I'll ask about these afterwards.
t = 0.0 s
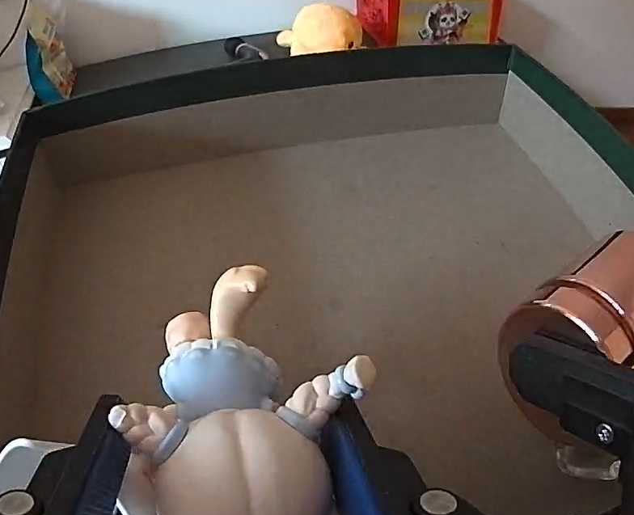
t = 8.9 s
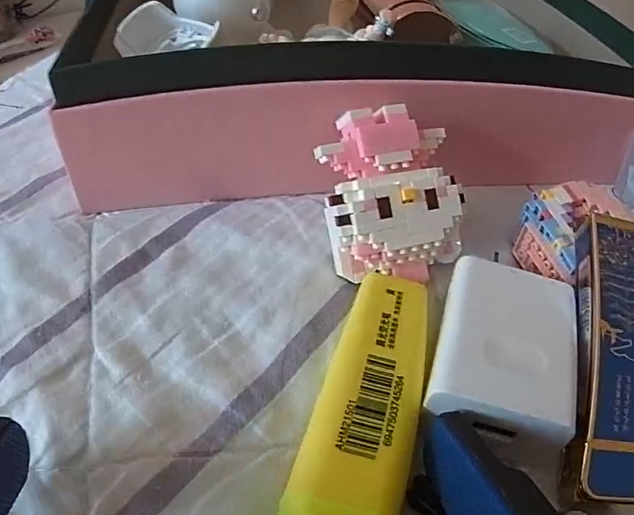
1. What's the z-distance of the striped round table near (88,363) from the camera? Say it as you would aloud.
One hundred twenty-five millimetres
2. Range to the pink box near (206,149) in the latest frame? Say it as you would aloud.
One hundred sixty-three millimetres
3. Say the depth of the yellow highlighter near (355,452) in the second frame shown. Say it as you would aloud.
One hundred two millimetres
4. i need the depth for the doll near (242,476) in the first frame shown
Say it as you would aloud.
Eighty millimetres
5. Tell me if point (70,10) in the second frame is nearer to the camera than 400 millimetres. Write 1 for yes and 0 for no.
0
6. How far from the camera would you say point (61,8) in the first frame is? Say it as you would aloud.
Nine hundred seventy-three millimetres
